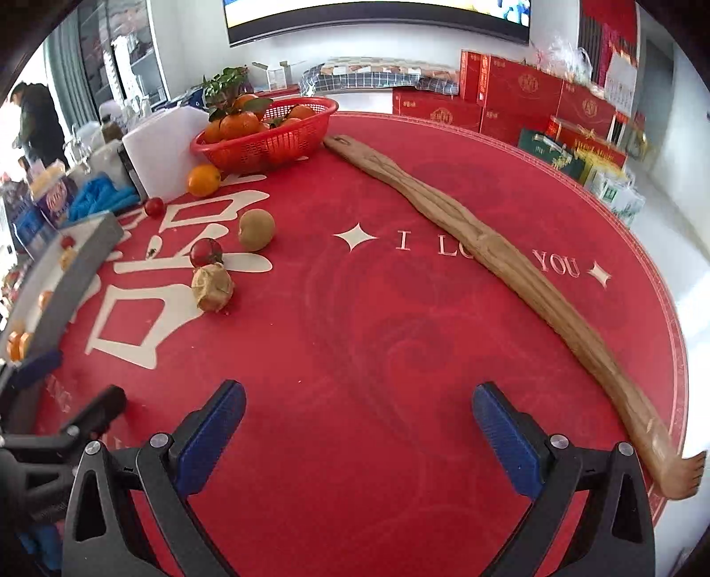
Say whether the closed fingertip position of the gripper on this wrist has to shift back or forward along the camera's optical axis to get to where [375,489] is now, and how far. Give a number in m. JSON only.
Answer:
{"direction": "back", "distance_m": 0.037}

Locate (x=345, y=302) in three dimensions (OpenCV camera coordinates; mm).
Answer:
(-6, 0, 147)

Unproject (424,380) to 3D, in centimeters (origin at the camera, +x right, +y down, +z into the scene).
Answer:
(3.1, 3.6, 11.9)

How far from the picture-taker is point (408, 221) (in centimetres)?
18.6

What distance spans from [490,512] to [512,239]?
0.17 metres

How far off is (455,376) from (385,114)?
41.2 centimetres

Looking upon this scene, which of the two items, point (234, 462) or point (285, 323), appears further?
point (285, 323)

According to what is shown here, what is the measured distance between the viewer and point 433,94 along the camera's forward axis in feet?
3.51

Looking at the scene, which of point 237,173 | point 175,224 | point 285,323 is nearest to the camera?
point 285,323

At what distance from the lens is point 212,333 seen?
140mm

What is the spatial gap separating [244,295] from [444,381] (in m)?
0.12

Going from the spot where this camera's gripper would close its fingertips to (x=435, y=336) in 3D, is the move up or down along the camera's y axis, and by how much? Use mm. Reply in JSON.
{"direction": "up", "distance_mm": 20}

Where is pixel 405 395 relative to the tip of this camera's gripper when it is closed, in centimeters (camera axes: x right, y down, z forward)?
(2.0, 0.5, -1.3)

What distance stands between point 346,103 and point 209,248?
153.1cm

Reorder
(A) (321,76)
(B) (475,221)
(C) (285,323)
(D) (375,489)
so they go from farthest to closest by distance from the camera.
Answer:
(A) (321,76) → (B) (475,221) → (C) (285,323) → (D) (375,489)

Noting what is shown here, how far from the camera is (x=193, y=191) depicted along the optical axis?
0.720 ft

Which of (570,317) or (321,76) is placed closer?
(570,317)

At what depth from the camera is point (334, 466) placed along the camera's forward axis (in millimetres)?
99

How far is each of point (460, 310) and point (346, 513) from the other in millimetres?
113

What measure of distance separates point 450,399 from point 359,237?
115mm

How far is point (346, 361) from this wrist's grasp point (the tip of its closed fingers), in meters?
0.01

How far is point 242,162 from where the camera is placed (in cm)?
22.6

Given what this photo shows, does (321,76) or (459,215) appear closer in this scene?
(459,215)

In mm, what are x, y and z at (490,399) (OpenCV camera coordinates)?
(51, 37, 92)

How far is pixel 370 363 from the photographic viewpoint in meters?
0.13

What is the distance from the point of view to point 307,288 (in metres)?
0.15

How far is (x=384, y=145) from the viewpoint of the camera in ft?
0.90
